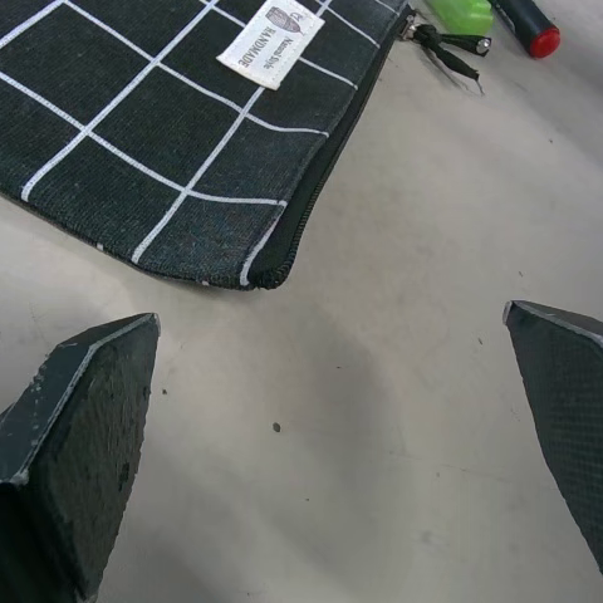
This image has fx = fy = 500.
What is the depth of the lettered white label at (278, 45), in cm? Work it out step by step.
Physical size ≈ 2.2 cm
Edges: (247, 23), (298, 59)
Size in pixels = √((298 − 247)² + (59 − 23)²) = 62 px
Distance = focal length × physical size ÷ size in pixels = 500 × 2.2 ÷ 62 = 17.7 cm
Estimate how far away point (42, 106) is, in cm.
12.9
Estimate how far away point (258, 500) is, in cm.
11.4
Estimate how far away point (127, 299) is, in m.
0.122
